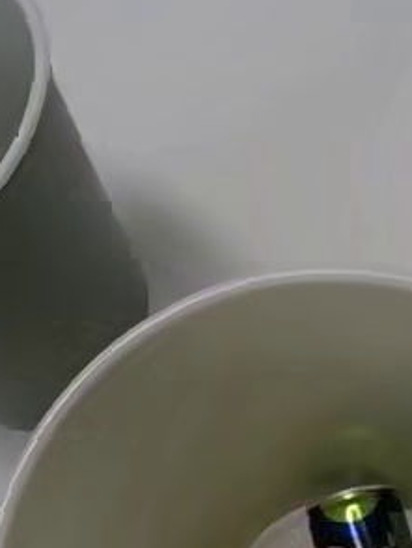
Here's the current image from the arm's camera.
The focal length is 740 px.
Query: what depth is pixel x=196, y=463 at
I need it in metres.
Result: 0.322 m
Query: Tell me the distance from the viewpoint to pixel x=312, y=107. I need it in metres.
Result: 0.572 m
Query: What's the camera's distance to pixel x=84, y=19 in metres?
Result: 0.682 m
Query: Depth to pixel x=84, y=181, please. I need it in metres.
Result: 0.388 m
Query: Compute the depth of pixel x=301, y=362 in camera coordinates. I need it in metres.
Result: 0.288 m
